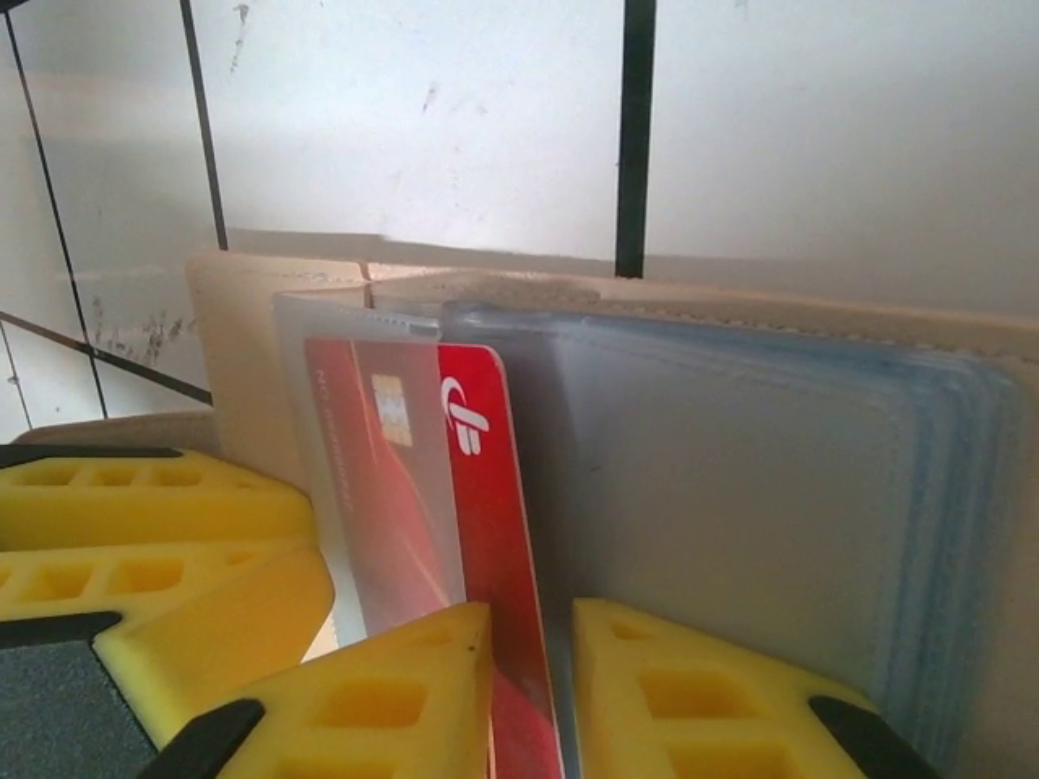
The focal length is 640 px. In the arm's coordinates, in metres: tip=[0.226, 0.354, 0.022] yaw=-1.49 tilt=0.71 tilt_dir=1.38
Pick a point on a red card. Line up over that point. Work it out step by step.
Red card: pixel (416, 421)
Where the gripper would land: (533, 632)
Offset right in the picture ≈ -0.017 m
Offset up in the picture ≈ 0.030 m
Picture right, in the arm's axes = (cos(yaw), sin(yaw)) = (cos(-1.49), sin(-1.49)) = (0.081, -0.997)
Picture up, in the arm's axes = (-sin(yaw), cos(yaw)) = (0.997, 0.081)
Move = offset right × picture right + offset up × picture up = -0.017 × (0.081, -0.997) + 0.030 × (0.997, 0.081) = (0.029, 0.019) m
Target = tip + move = (0.226, 0.354) + (0.029, 0.019) = (0.255, 0.373) m
Distance to move = √(0.029² + 0.019²) = 0.035 m
Lined up already (within 0.02 m)? 0.035 ≥ 0.02, so no
